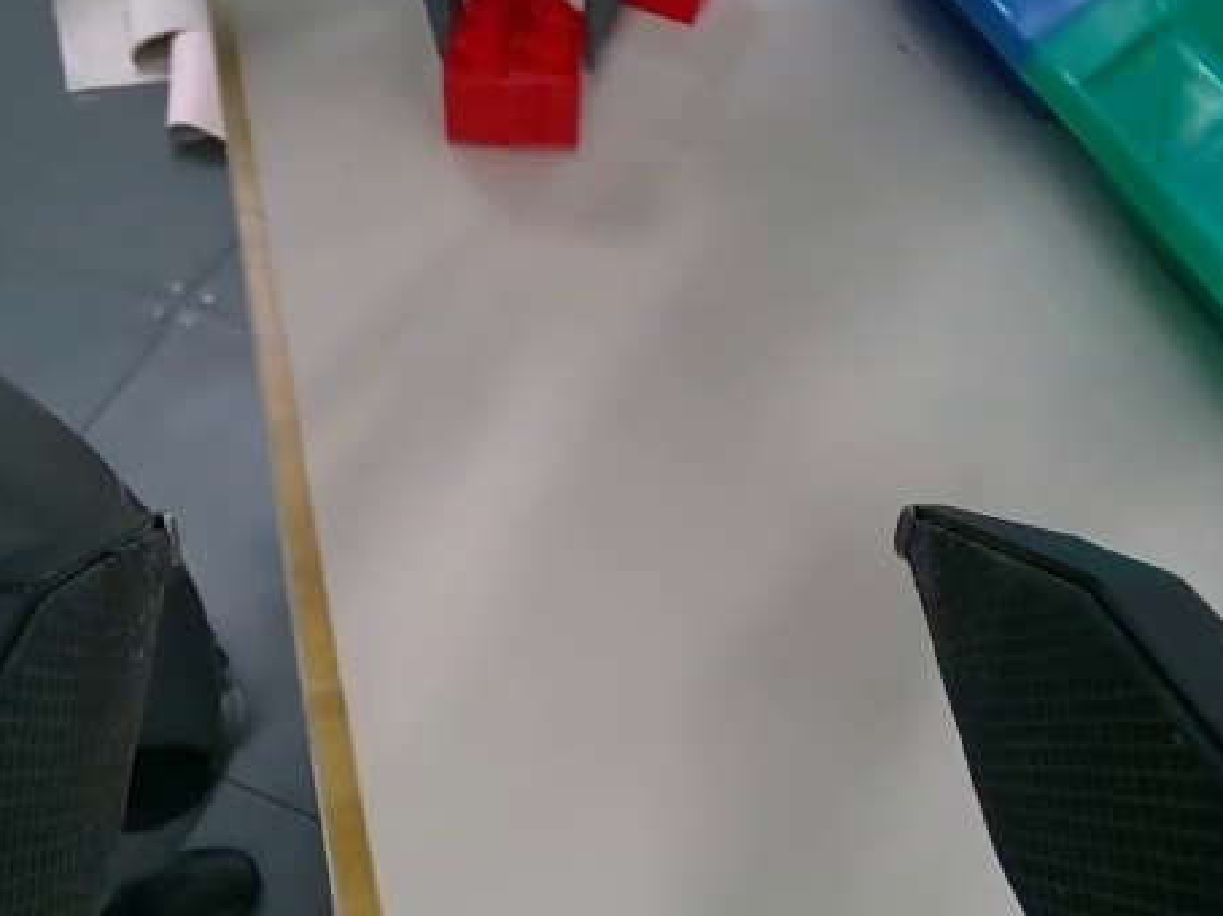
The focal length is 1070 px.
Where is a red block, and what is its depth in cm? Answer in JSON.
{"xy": [513, 71], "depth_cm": 25.0}
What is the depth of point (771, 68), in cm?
30.1
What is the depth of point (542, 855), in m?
0.17
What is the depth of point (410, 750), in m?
0.18
